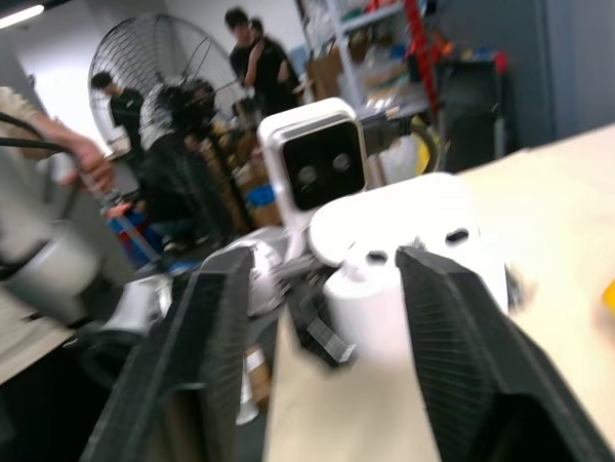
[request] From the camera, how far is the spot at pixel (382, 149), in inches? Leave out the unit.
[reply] 7.8
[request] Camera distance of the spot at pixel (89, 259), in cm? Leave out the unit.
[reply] 29.3
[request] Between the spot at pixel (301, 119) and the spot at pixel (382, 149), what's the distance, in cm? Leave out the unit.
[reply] 4.3
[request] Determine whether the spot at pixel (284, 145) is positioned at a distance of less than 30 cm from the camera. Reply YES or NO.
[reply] YES
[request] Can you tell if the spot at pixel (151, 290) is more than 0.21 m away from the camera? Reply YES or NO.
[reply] YES
